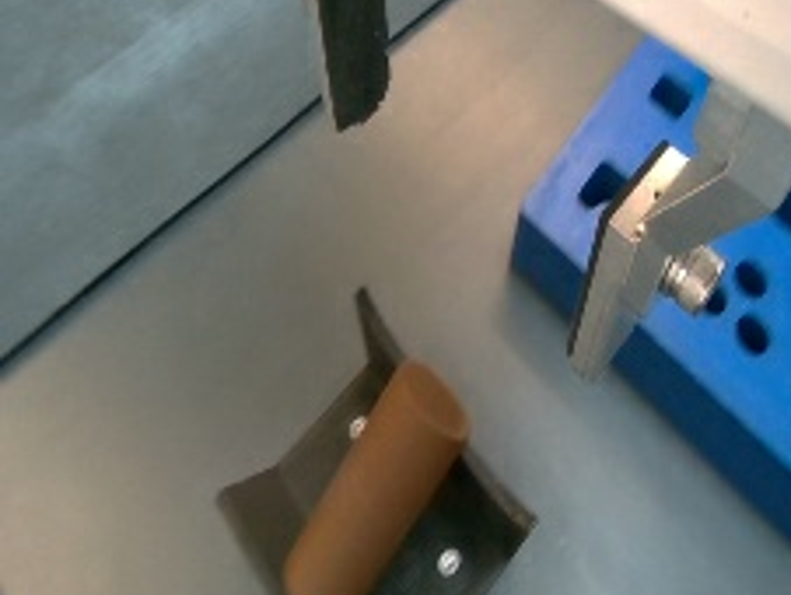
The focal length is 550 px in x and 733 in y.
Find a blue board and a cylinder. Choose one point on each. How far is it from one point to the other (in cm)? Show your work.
Blue board: pixel (785, 383), depth ≈ 28.6 cm
Cylinder: pixel (418, 428), depth ≈ 23.1 cm
Offset across the image ≈ 19.2 cm
Depth offset = 28.6 - 23.1 = 5.5 cm
Distance = √(offset across the image² + depth offset²) = √(19.2² + 5.5²) = 20.0 cm
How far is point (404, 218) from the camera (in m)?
0.378
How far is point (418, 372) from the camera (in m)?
0.256
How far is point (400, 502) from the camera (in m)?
0.241
